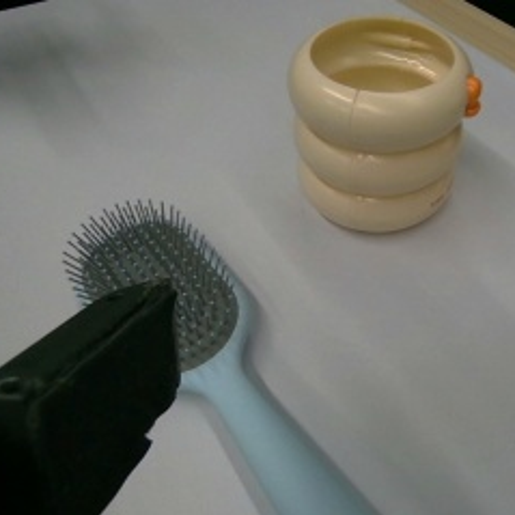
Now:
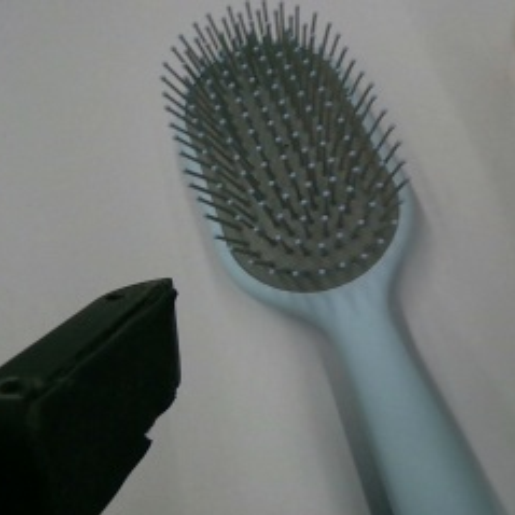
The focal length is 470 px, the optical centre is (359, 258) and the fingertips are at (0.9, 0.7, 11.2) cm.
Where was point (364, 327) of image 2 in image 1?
[228, 385]
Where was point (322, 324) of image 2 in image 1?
[197, 389]
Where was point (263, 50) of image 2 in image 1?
[131, 230]
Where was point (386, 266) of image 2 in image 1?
[236, 341]
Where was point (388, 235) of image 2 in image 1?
[233, 322]
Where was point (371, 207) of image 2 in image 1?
[218, 307]
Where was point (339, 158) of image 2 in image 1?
[186, 281]
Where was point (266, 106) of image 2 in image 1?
[136, 262]
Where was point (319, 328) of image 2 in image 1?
[196, 392]
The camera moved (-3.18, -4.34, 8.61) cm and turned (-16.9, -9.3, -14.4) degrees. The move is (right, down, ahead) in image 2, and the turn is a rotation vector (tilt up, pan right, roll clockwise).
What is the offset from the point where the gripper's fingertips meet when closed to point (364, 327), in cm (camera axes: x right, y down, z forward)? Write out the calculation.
Match in image 1: (228, 385)
Lens distortion: small
Without the rotation = (228, 385) rotated by (16.9, 9.3, 14.4) degrees = (301, 218)
Disparity in y = 218 - 327 = -109 px
Pixels from centre = 218 - 258 = -40 px
Depth = (focal length × move down - pixels from centre × move ahead) / disparity = (470 × (-4.34) - (-40) × 8.61) / (-109) = (-2039.8 - (-344.4)) / (-109) = -1695.4 / (-109) = 15.6 cm
Right of the camera = (x - centre x) × depth / focal length = (364 - 359) × 15.6 / 470 = 0.2 cm
Down from the camera = (y - centre y) × depth / focal length = (327 - 258) × 15.6 / 470 = 2.3 cm
From the fingertips = (right, down, depth) - fingertips = (0.2, 2.3, 15.6) - (0.9, 0.7, 11.2) = (-0.7, 1.6, 4.4) cm
If I closed now, would that point be between the fingertips? no
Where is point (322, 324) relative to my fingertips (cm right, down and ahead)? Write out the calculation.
Match in image 1: (197, 389)
Lens distortion: small
Without the rotation = (197, 389) rotated by (16.9, 9.3, 14.4) degrees = (273, 214)
Disparity in y = 214 - 324 = -110 px
Pixels from centre = 214 - 258 = -44 px
Depth = (focal length × move down - pixels from centre × move ahead) / disparity = (470 × (-4.34) - (-44) × 8.61) / (-110) = (-2039.8 - (-378.84)) / (-110) = -1660.96 / (-110) = 15.1 cm
Right of the camera = (x - centre x) × depth / focal length = (322 - 359) × 15.1 / 470 = -1.2 cm
Down from the camera = (y - centre y) × depth / focal length = (324 - 258) × 15.1 / 470 = 2.1 cm
From the fingertips = (right, down, depth) - fingertips = (-1.2, 2.1, 15.1) - (0.9, 0.7, 11.2) = (-2.1, 1.4, 3.9) cm
If I closed now, would that point be between the fingertips? no
